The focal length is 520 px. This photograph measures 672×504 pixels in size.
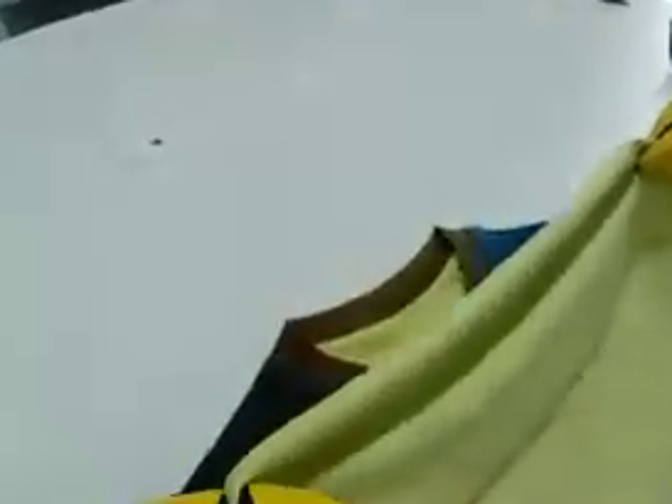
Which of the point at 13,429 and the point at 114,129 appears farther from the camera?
the point at 114,129

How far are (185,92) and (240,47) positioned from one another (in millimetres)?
150

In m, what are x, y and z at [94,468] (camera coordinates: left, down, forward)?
(0.102, 0.096, 0.197)

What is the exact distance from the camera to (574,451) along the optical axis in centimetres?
20.9

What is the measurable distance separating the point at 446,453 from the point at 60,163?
37.8cm

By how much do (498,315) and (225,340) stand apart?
5.35 inches

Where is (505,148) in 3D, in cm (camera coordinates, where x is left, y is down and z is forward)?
(-15.1, -8.8, 43.4)

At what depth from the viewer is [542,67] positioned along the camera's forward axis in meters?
0.614

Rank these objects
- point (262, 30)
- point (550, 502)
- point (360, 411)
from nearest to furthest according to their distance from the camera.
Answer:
point (360, 411), point (550, 502), point (262, 30)

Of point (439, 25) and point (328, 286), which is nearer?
point (328, 286)

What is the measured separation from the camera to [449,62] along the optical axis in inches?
23.37

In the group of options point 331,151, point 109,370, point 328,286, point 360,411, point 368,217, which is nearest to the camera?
point 360,411

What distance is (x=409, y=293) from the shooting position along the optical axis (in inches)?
11.40

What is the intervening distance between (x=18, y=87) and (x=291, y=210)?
1.471 ft

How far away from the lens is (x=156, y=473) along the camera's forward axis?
0.200 metres

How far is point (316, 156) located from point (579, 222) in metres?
0.218

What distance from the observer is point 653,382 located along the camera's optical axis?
0.769 ft

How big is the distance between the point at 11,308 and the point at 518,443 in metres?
0.283

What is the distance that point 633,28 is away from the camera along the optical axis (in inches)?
35.42

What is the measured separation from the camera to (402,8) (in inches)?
31.52

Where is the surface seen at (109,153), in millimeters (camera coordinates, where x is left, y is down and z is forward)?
(189, -85, 406)

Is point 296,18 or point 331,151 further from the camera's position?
point 296,18

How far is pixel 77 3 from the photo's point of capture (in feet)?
6.638
